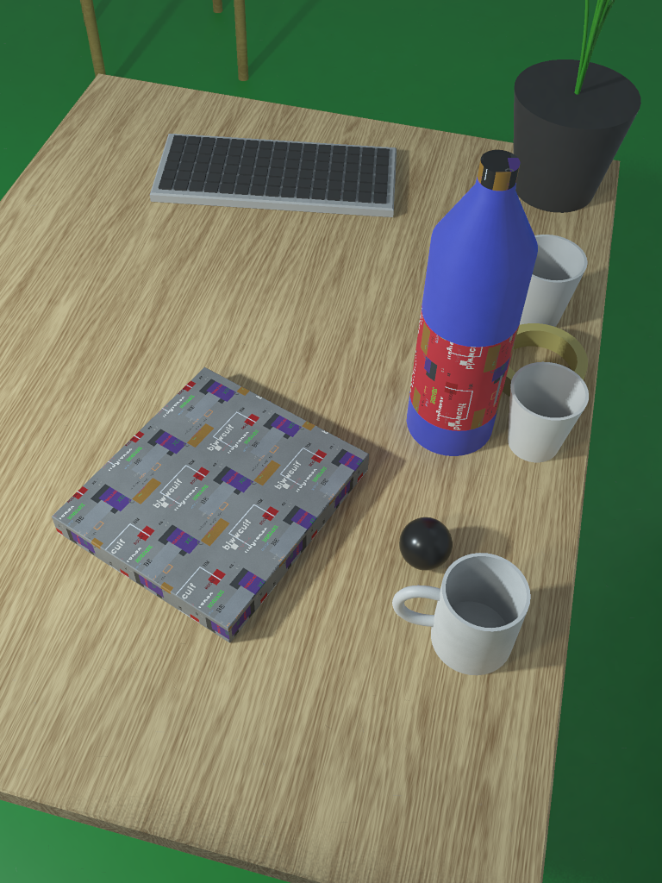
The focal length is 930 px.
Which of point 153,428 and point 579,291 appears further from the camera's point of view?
point 579,291

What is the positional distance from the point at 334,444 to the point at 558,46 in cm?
224.6

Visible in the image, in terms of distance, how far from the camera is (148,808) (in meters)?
0.708

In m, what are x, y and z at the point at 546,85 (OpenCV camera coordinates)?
(0.255, -0.420, 1.100)

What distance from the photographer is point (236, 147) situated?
1205 millimetres

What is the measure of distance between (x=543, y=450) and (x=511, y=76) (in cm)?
201.4

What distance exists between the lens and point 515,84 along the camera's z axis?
110.1 cm

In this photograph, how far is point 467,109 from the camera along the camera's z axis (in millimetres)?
2500

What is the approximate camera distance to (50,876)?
1.299 metres

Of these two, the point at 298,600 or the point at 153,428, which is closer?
the point at 298,600

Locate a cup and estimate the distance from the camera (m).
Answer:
(544,399), 0.925 m

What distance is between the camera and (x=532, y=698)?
30.29 inches

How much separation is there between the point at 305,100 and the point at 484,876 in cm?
221.0

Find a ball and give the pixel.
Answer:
(425, 543)

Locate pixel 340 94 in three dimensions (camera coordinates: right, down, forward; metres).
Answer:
(0.027, -0.941, 2.529)

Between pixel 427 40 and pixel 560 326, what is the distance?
6.457 ft

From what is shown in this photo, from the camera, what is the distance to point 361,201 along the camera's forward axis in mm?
1145

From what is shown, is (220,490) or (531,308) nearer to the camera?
(220,490)

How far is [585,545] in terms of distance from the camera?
165.6 centimetres
